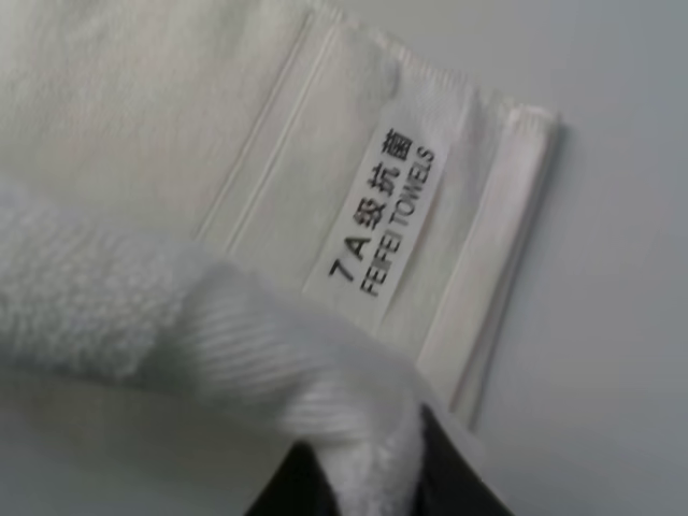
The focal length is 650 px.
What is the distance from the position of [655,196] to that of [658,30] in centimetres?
6.9

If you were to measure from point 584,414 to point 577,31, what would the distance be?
0.460 feet

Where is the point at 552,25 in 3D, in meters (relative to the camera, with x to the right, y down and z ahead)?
(0.076, -0.087, 0.246)

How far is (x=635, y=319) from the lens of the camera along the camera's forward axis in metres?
0.229

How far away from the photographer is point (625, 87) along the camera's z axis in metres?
0.247

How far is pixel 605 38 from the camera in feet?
0.820

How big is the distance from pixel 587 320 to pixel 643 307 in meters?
0.022

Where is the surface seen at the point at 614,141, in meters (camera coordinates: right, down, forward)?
(0.098, -0.043, 0.241)

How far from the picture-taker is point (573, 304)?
0.225 metres

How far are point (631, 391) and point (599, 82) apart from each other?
0.113m

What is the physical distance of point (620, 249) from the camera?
0.233 m

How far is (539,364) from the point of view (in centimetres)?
21.8

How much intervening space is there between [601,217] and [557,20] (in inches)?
3.01

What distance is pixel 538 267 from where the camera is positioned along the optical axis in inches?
8.85

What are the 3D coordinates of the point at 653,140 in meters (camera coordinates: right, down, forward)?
(0.113, -0.044, 0.245)

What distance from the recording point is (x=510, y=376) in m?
0.215

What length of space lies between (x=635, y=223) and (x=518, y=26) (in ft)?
0.273

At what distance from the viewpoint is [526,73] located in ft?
0.780
